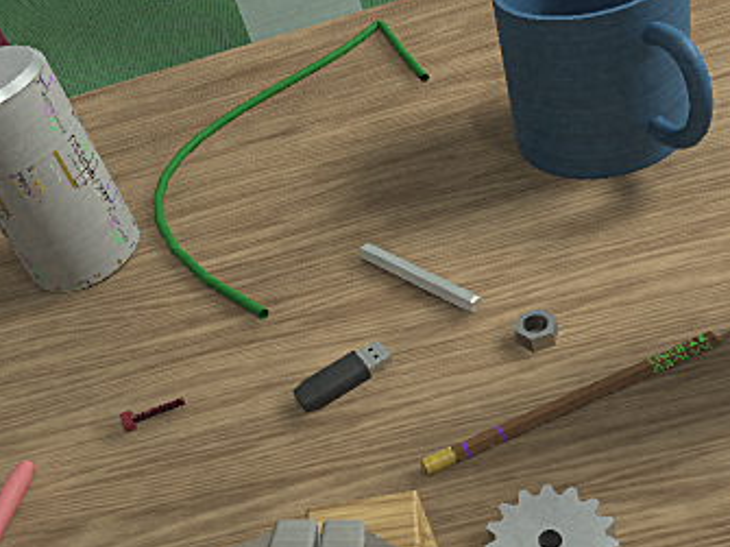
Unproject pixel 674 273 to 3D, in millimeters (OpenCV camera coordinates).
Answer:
(135, 0, 396)

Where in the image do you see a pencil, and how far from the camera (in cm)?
(572,402), 35.1 cm

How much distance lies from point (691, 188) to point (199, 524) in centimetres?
27.4

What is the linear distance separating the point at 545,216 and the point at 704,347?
0.12 metres

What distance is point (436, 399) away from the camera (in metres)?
0.38

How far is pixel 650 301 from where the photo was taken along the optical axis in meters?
0.39

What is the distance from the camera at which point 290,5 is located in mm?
2021

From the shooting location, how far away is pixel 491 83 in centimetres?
54.9

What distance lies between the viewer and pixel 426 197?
482 millimetres

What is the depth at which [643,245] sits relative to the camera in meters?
0.41

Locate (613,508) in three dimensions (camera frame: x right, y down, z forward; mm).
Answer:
(88, 84, 319)

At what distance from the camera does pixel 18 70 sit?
0.44 metres

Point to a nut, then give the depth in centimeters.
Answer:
(537, 321), 39.0 centimeters

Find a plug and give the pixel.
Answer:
[341, 375]

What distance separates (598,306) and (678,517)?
4.26 inches

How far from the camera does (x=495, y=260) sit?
1.416 ft

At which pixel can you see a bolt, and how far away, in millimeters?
(136, 419), 407 millimeters
